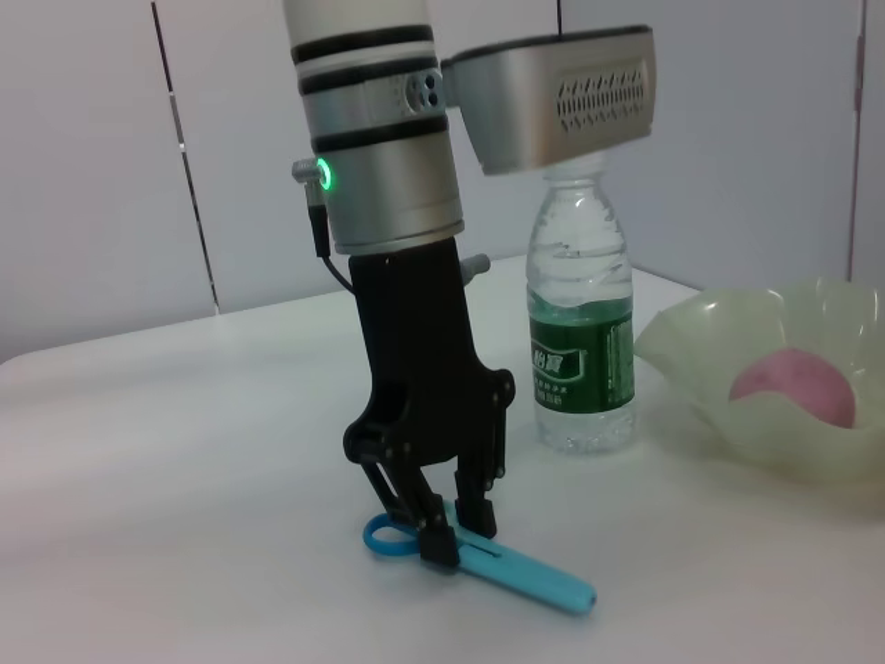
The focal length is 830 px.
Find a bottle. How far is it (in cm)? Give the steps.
Position in the image: (578, 275)
Endpoints: (529, 304), (631, 302)
Size in pixels = √((631 - 529)² + (304 - 302)²) = 102 px
True size ≈ 5.6 cm
Depth = focal length · true size / size in pixels = 830 · 5.6 / 102 = 45.6 cm
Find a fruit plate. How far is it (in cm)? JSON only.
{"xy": [708, 338], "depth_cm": 54.0}
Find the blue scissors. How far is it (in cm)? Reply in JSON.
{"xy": [490, 560], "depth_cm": 38.2}
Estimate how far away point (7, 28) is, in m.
0.715
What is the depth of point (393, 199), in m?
0.322
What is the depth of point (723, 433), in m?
0.439
